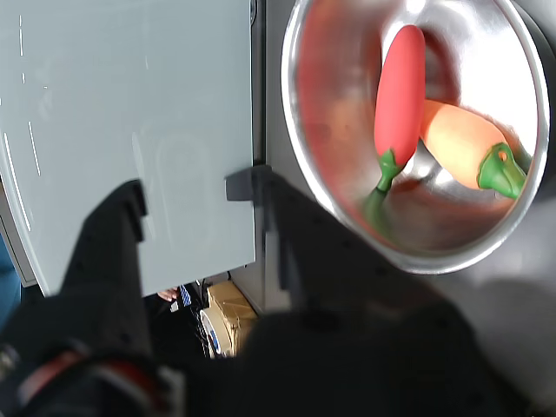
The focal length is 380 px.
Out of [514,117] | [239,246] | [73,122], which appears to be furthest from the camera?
[239,246]

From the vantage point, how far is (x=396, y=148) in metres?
0.262

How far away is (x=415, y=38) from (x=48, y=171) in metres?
0.449

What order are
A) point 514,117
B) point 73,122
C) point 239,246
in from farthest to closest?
point 239,246
point 73,122
point 514,117

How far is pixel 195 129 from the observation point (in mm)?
498

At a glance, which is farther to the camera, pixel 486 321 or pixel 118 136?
pixel 118 136

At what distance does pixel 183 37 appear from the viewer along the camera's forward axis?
1.445 ft

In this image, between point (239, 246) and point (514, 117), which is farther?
point (239, 246)

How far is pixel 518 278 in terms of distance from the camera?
0.797 feet

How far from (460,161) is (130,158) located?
401mm

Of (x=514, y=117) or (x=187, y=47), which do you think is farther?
(x=187, y=47)

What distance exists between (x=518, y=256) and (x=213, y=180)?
417 mm

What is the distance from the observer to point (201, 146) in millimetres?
513

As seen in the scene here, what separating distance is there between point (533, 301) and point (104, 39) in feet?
1.778

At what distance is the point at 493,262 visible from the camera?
26.3 cm

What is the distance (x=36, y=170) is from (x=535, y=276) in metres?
0.561

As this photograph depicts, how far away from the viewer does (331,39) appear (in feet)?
0.909

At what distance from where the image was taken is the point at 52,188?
0.433 meters

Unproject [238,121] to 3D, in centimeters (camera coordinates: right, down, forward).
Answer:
(-4.3, -12.8, 52.3)

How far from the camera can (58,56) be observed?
37.5cm

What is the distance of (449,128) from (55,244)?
0.499 meters

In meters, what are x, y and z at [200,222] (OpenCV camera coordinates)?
(-0.103, 0.018, 0.556)

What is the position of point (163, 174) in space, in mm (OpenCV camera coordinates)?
(-145, -51, 502)
